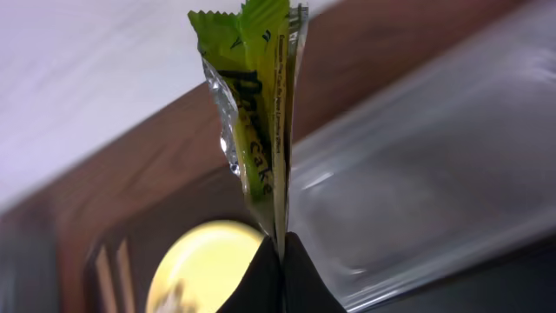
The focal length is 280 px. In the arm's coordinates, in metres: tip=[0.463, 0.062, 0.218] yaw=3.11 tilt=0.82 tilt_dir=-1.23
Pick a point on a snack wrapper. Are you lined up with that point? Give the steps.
Snack wrapper: at (252, 40)
Going straight down, the gripper lands at: (354, 253)
Offset right in the picture ≈ 0.003 m
Offset up in the picture ≈ 0.067 m
Picture right, in the arm's axes = (cos(yaw), sin(yaw)) = (cos(3.11), sin(3.11)) = (-1.000, 0.032)
Picture up, in the arm's axes = (-sin(yaw), cos(yaw)) = (-0.032, -1.000)
Move = offset right * picture right + offset up * picture up = 0.003 * (-1.000, 0.032) + 0.067 * (-0.032, -1.000) = (-0.005, -0.067) m
Goal = tip + move = (0.463, 0.062) + (-0.005, -0.067) = (0.458, -0.005) m
Distance to move = sqrt((-0.005)^2 + (-0.067)^2) = 0.067 m
Lined up (within 0.02 m)? 0.067 >= 0.02, so no
